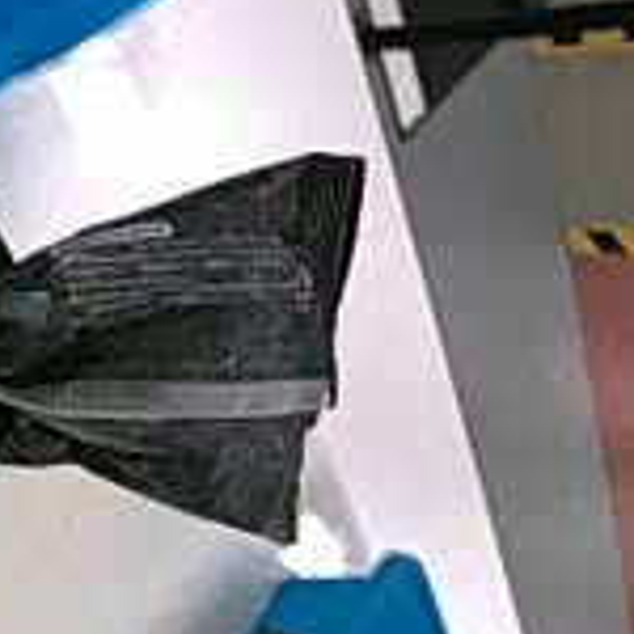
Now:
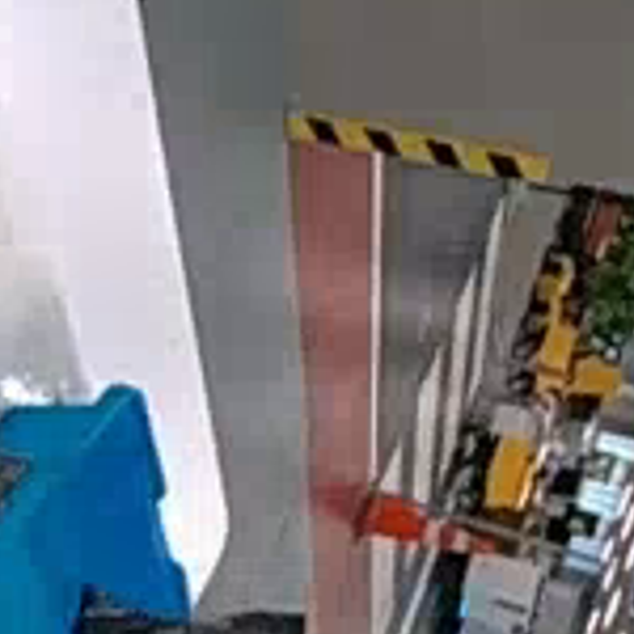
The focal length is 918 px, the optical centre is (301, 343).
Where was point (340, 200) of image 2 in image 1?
[631, 311]
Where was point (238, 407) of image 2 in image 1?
[541, 538]
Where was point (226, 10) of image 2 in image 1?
[491, 137]
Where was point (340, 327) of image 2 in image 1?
out of view
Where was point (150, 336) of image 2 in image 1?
[427, 493]
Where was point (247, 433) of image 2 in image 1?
[553, 565]
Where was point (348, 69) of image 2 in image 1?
[626, 176]
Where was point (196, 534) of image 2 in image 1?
out of view
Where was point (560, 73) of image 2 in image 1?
out of view
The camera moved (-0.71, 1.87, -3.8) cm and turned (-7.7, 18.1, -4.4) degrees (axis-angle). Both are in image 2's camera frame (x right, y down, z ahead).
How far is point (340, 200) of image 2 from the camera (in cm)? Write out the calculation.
Same point in image 1: (631, 311)
Lens distortion: small
Corrected for the turn = (631, 311) rotated by (7.7, -18.1, 4.4) degrees = (336, 204)
Shift in x = 336 − 340 = -4 px, too small to triangulate
Estimated depth ≈ 357.5 cm
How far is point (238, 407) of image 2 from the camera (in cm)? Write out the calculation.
Same point in image 1: (541, 538)
Lens distortion: small
Corrected for the turn = (541, 538) rotated by (7.7, -18.1, 4.4) degrees = (234, 413)
Shift in y = 413 − 407 = 6 px, too small to triangulate
Estimated depth ≈ 312.1 cm
